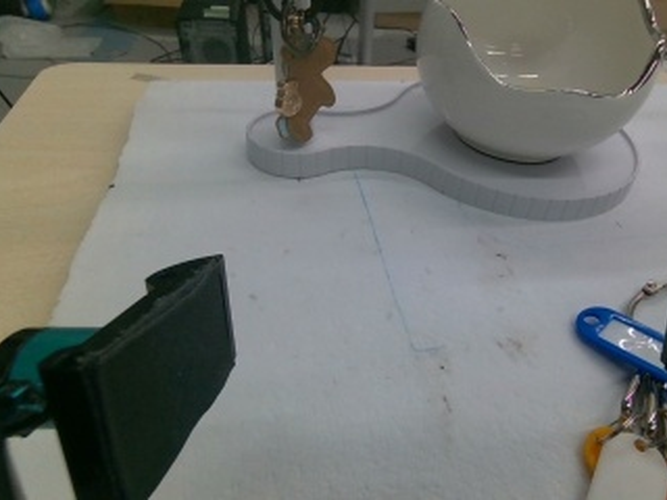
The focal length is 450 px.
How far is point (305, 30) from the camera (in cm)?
21.5
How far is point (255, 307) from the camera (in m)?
0.190
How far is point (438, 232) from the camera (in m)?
0.239
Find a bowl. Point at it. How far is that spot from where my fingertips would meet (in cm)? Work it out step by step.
Where the fingertips would meet: at (441, 279), depth ≈ 11.4 cm
Bowl: at (538, 67), depth ≈ 30.2 cm
Ahead = object depth - fingertip depth = 30.2 - 11.4 = 18.8 cm
Right of the fingertips ≈ 8.2 cm
Down from the fingertips ≈ -13.0 cm
Straight-line distance = √(ahead² + right² + down²) = √(18.8² + 8.2² + (-13.0)²) = 24.3 cm
